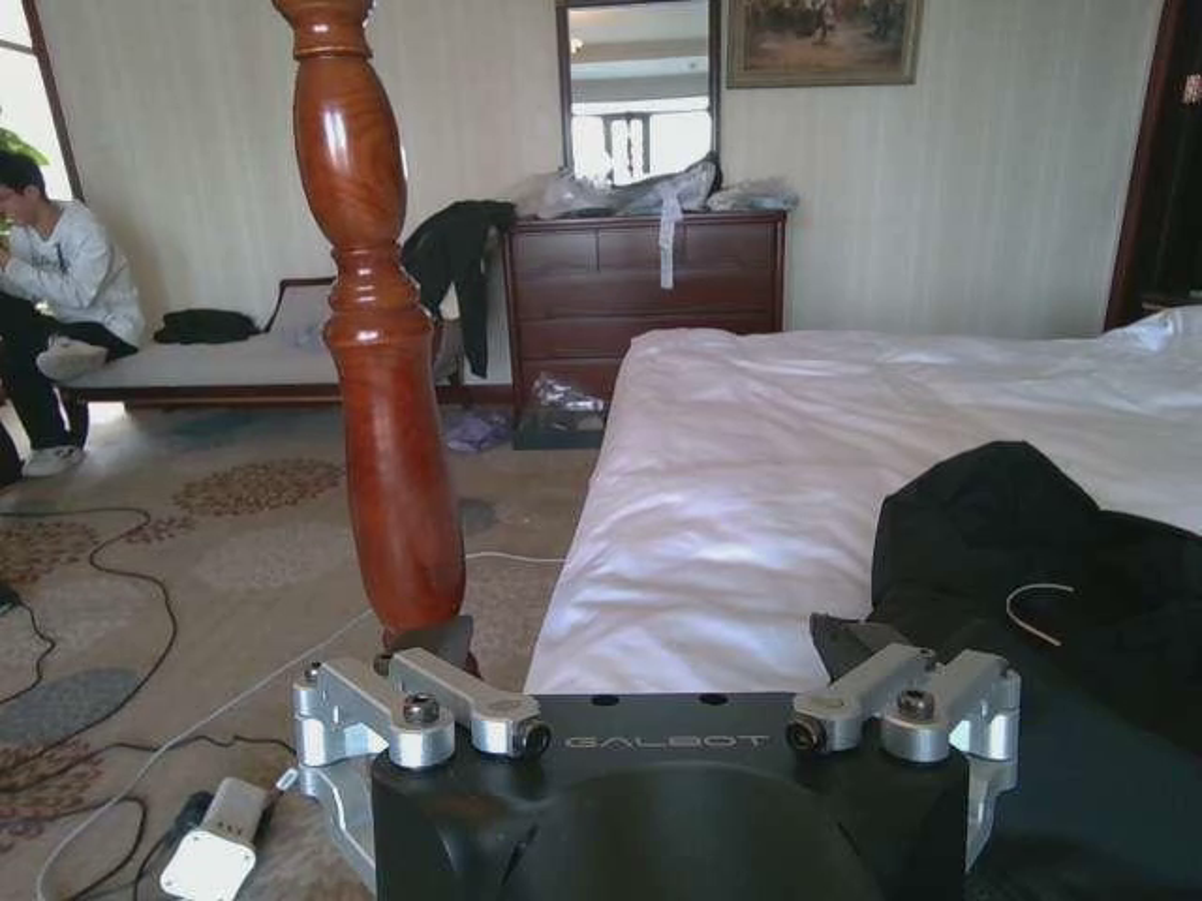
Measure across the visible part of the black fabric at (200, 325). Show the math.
True span ≈ 41.0 cm
Opposite edges: (164, 325), (254, 325)
Span in pixels = 254 − 164 = 90 px
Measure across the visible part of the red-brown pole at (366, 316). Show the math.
True span ≈ 7.2 cm
Opposite edges: (330, 322), (421, 309)
Span in pixels = √((421 − 330)² + (322 − 309)²) = 92 px
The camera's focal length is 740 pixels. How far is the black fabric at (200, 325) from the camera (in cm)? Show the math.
Distance = focal length × true span ÷ span in pixels = 740 × 41.0 ÷ 90 = 337.1 cm
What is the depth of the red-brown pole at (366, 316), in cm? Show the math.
Distance = focal length × true span ÷ span in pixels = 740 × 7.2 ÷ 92 = 57.9 cm
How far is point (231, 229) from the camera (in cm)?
359.8
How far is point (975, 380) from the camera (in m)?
1.209
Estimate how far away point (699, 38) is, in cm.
316.6
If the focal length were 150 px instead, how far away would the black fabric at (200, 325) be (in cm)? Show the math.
Distance = focal length × true span ÷ span in pixels = 150 × 41.0 ÷ 90 = 68.3 cm
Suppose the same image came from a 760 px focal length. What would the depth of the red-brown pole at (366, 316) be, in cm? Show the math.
Distance = focal length × true span ÷ span in pixels = 760 × 7.2 ÷ 92 = 59.5 cm
